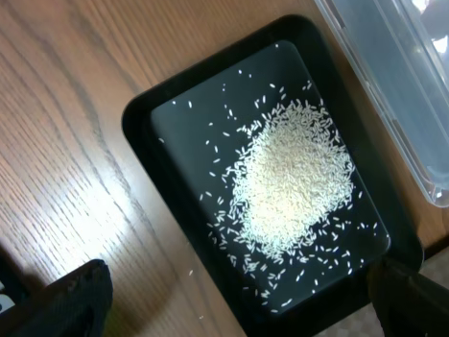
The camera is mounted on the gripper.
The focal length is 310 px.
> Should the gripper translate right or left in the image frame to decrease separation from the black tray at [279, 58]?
right
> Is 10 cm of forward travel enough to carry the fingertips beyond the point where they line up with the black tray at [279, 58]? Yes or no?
no
